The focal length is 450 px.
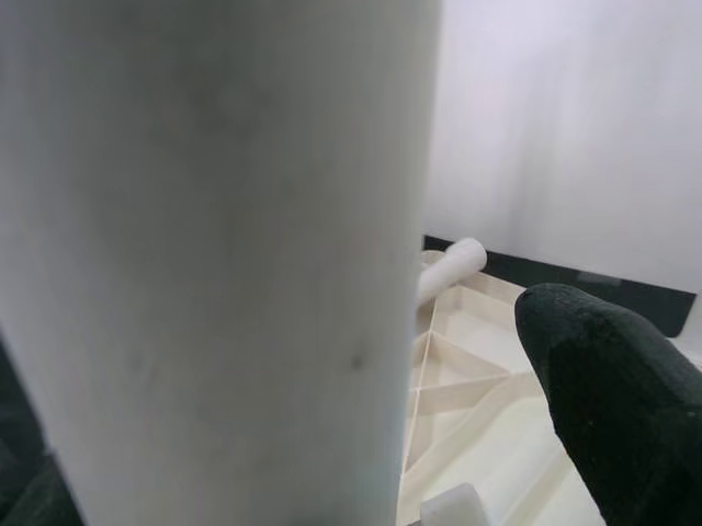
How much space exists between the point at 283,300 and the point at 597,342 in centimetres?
5.0

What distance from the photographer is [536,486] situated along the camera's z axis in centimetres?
32.2

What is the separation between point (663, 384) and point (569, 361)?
16mm

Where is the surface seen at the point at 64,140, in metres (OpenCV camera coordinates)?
(-0.033, -0.014, 0.051)

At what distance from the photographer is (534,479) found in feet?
1.077

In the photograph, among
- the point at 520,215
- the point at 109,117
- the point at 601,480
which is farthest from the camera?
the point at 520,215

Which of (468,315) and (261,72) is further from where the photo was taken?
(468,315)

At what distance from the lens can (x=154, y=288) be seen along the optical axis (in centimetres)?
5.6

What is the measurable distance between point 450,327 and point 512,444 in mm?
195

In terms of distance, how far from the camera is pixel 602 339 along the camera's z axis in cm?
7.1

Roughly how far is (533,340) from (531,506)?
0.281m

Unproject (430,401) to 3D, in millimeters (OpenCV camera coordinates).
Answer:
(68, 125, 403)

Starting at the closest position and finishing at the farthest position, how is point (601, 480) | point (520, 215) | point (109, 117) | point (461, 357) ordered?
point (109, 117) → point (601, 480) → point (461, 357) → point (520, 215)

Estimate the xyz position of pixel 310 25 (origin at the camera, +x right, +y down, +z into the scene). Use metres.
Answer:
(-0.005, -0.029, 0.054)

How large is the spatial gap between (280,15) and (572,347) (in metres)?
0.067

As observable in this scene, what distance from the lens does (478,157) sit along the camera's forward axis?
0.760m

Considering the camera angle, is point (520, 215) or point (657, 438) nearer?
point (657, 438)

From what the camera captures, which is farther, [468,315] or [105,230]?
[468,315]

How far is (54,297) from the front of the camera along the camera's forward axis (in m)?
0.061

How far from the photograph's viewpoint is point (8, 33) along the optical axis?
0.046 meters

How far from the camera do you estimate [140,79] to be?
4.8cm

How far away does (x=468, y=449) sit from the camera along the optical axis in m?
0.364

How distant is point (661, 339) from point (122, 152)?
0.080m
